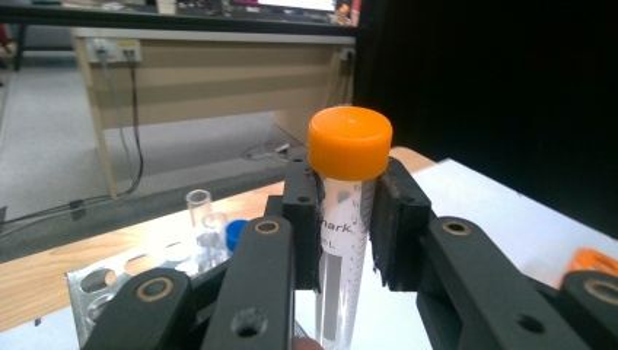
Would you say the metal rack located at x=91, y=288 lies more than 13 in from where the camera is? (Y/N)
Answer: N
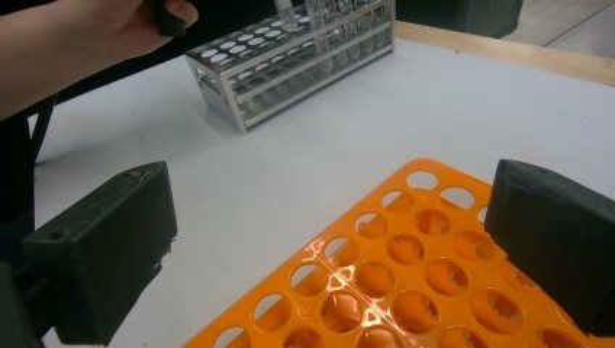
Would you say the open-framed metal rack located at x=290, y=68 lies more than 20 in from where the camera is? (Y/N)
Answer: N
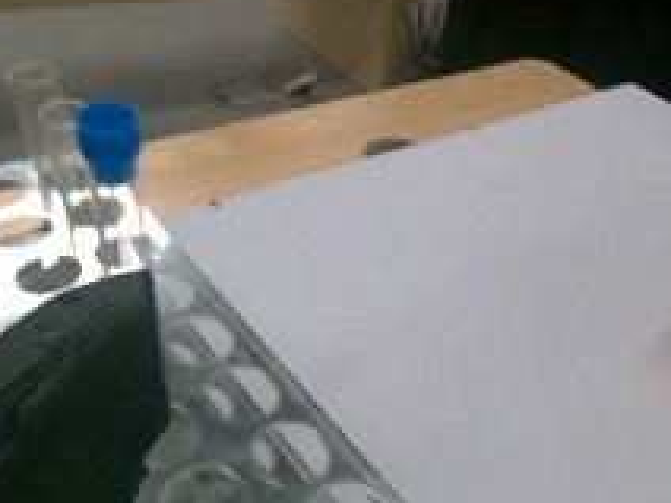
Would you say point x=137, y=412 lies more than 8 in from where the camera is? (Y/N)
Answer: N
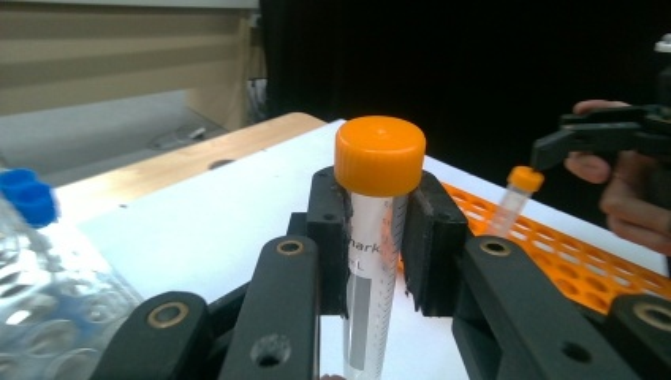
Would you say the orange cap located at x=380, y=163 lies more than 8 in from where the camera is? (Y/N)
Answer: N
